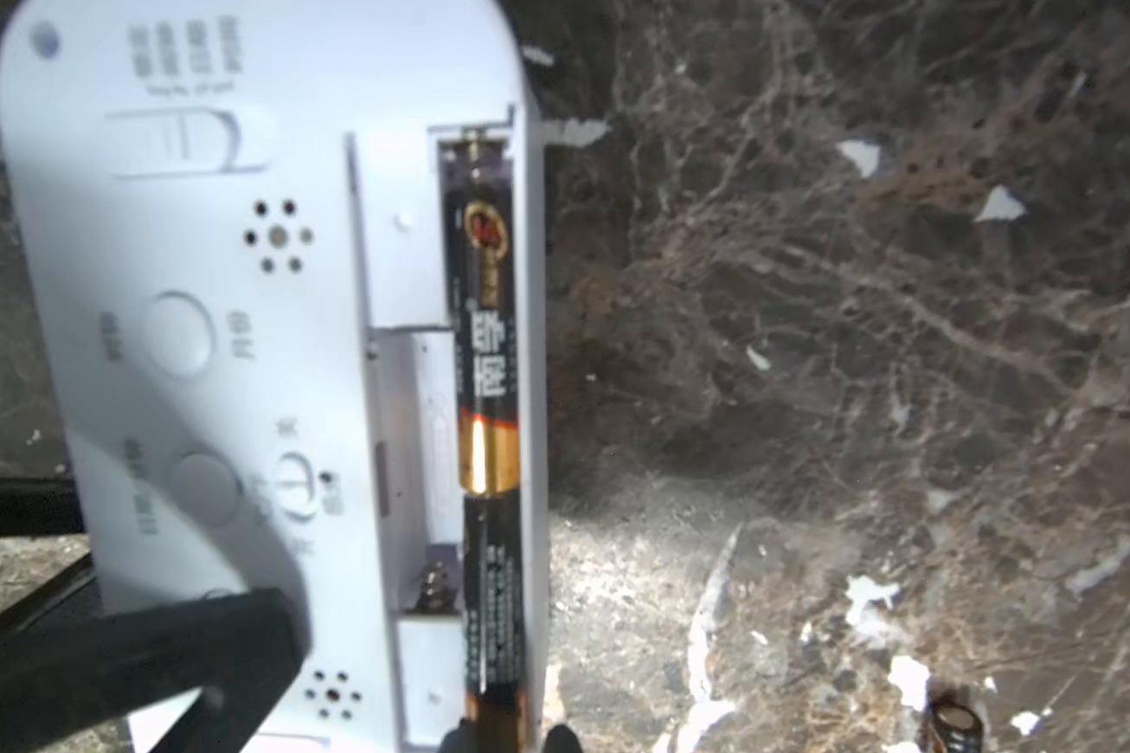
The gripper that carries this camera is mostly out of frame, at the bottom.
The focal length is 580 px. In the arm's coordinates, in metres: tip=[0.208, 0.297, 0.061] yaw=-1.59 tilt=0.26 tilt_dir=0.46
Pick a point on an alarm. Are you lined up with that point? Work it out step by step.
Alarm: pixel (221, 240)
Going straight down, the gripper lands at: (509, 737)
Gap right in the picture ≈ -0.041 m
Gap up in the picture ≈ 0.074 m
Picture right, in the arm's axes = (cos(yaw), sin(yaw)) = (cos(-1.59), sin(-1.59)) = (-0.019, -1.000)
Picture up, in the arm's axes = (-sin(yaw), cos(yaw)) = (1.000, -0.019)
Move = gap right · picture right + gap up · picture up = -0.041 · (-0.019, -1.000) + 0.074 · (1.000, -0.019) = (0.075, 0.040) m
Goal = tip + move = (0.208, 0.297) + (0.075, 0.040) = (0.283, 0.337) m
Distance to move = √(0.075² + 0.040²) = 0.085 m
Lined up (within 0.02 m)? 0.085 ≥ 0.02, so no
